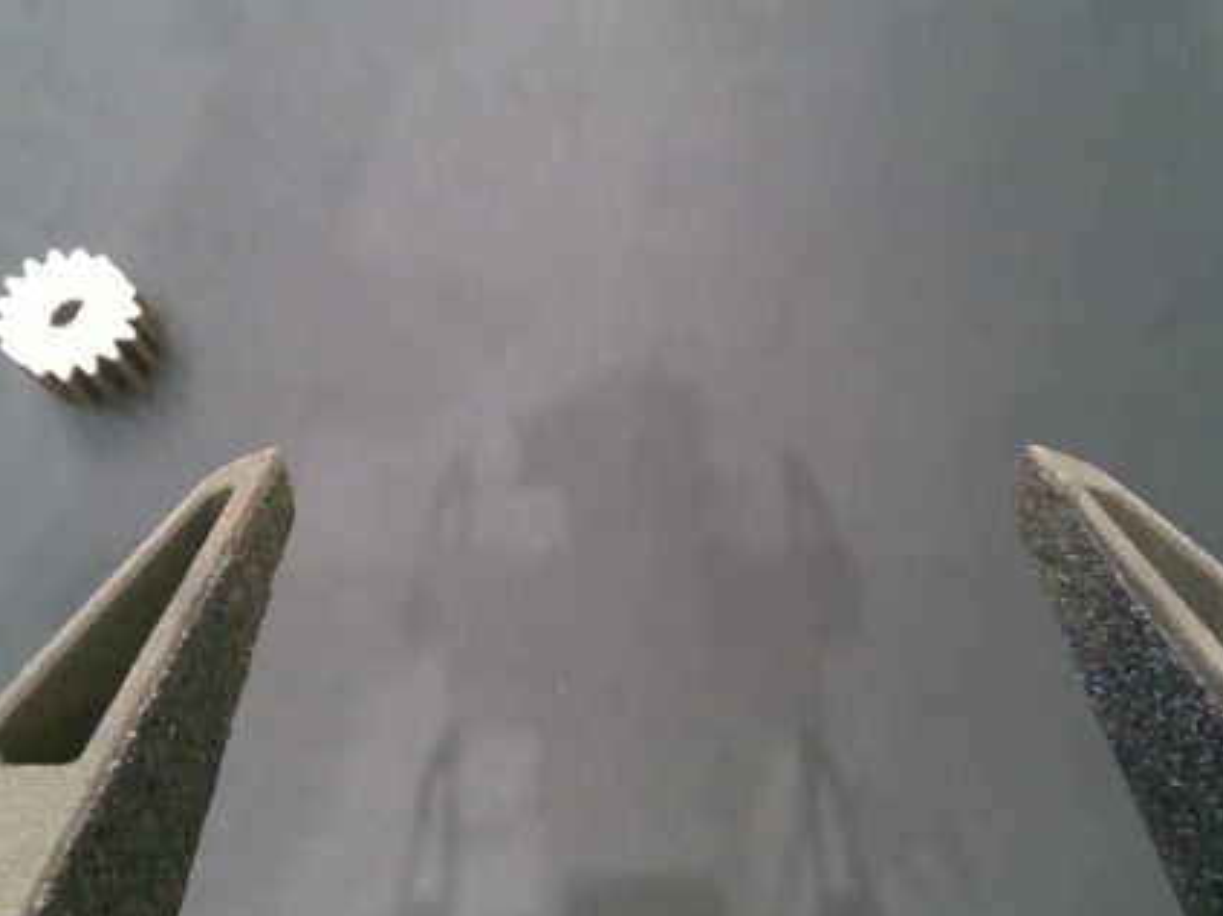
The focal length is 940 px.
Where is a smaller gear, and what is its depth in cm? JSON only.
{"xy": [73, 327], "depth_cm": 28.4}
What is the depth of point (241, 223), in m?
0.324
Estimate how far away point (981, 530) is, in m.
0.287
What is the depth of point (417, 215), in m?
0.325
